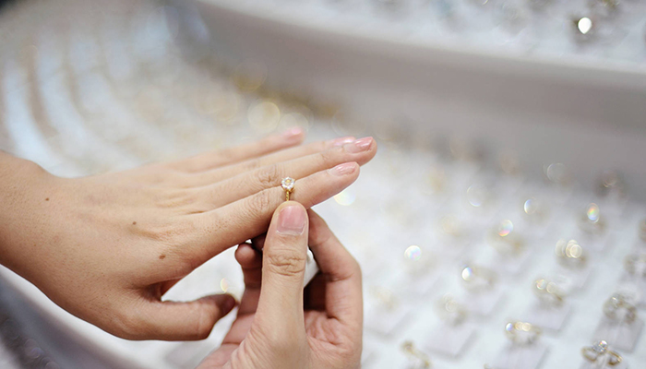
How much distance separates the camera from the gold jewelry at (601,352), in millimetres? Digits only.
309
